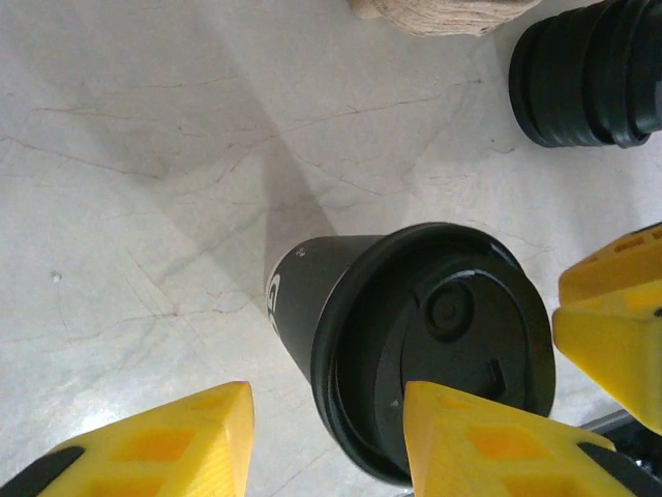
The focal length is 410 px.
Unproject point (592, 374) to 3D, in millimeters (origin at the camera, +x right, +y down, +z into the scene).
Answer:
(83, 39, 125)

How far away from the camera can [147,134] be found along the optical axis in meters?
0.189

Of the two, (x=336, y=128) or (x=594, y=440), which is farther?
(x=336, y=128)

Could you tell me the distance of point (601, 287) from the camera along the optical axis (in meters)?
0.156

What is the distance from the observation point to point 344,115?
0.230m

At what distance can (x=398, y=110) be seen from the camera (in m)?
0.244

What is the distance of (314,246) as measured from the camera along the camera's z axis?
187 millimetres

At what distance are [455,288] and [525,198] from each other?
0.698ft

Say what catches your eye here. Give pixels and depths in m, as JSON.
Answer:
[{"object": "cup", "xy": [310, 289], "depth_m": 0.143}]

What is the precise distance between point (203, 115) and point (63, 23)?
66mm

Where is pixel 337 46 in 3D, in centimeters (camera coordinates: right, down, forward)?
(0.7, -11.3, 22.4)

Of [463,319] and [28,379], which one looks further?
[28,379]

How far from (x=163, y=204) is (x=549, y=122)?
0.246 m

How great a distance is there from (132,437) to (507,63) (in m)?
0.306

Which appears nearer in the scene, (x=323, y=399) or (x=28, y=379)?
(x=323, y=399)

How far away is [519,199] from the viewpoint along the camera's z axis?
0.966 ft

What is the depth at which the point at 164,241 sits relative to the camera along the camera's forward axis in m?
0.197

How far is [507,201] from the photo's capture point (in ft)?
0.950
